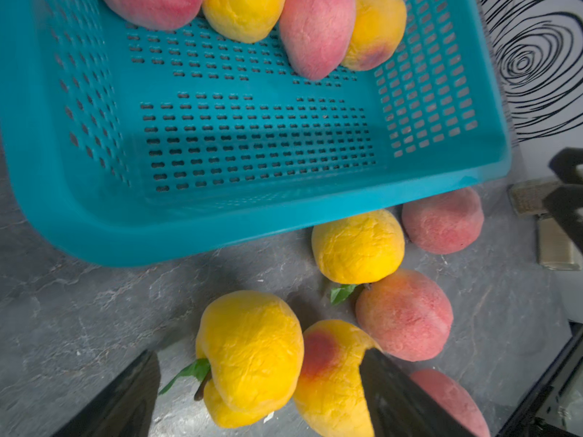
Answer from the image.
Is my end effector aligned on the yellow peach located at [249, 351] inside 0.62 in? no
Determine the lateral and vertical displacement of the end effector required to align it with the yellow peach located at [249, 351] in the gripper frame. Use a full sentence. It's 0.2 in to the left and 1.3 in down in the gripper's frame.
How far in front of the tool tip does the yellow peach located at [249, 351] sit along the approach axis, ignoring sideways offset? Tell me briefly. 1.0 in or so.
